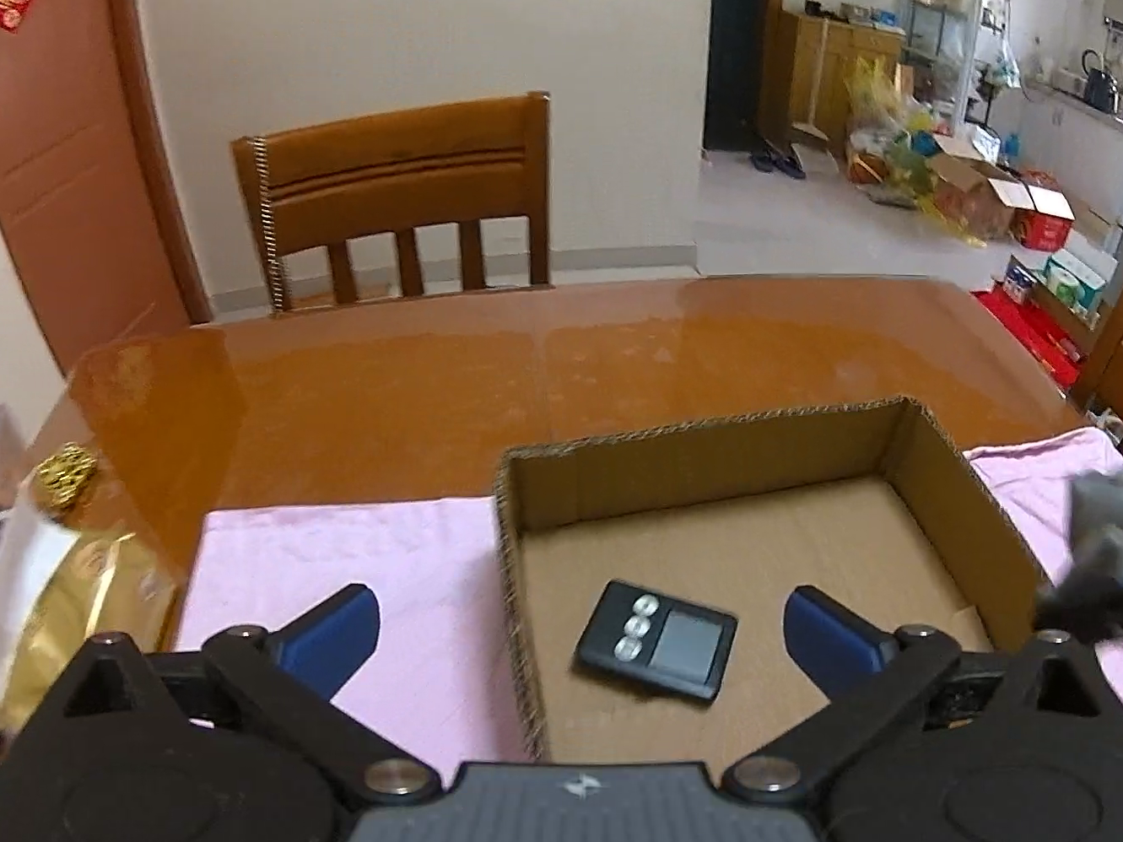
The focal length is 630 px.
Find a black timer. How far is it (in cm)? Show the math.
Location: (661, 642)
Edge pixels: (589, 620), (726, 661)
Size in the image = √((726 − 589)² + (661 − 620)²) = 143 px
Physical size ≈ 6.7 cm
Depth = focal length × physical size / size in the image = 630 × 6.7 / 143 = 29.5 cm
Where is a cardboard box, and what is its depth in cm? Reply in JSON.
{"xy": [853, 501], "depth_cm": 36.0}
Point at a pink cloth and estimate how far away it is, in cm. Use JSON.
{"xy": [436, 688], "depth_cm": 28.5}
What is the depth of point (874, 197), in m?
2.860
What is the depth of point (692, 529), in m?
0.346
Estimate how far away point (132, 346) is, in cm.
50.8
